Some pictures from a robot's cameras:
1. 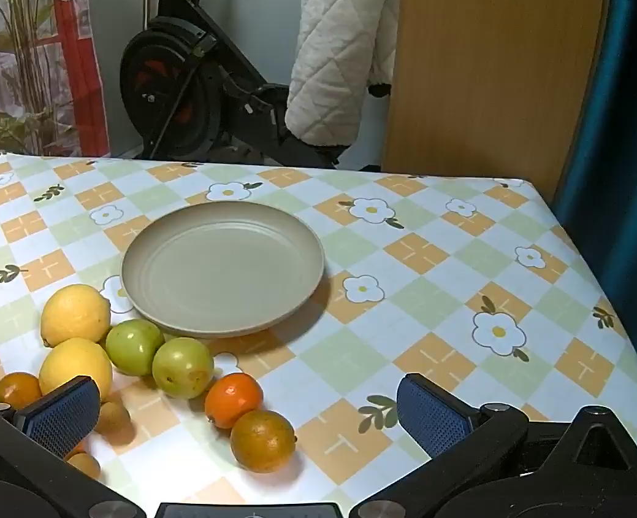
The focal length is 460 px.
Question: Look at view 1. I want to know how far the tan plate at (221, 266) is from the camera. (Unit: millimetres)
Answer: 452 millimetres

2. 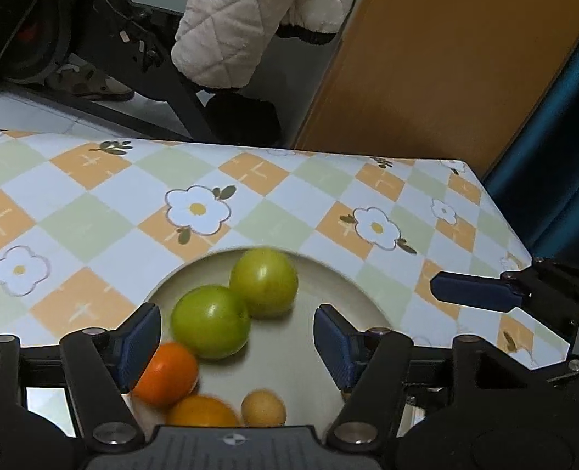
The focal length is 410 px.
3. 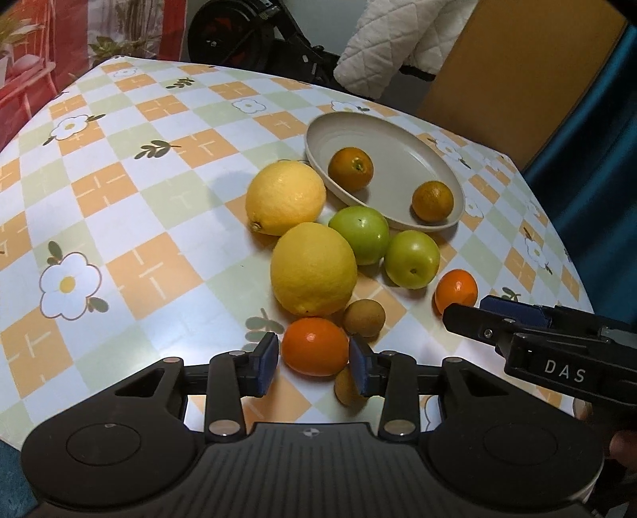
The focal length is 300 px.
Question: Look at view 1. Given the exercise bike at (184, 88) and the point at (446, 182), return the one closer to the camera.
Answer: The point at (446, 182)

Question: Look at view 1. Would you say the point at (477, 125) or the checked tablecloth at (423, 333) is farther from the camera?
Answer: The point at (477, 125)

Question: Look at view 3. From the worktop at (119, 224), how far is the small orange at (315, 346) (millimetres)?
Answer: 181 millimetres

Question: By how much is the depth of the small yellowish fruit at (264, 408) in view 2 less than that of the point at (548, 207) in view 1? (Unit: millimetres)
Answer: 462 millimetres

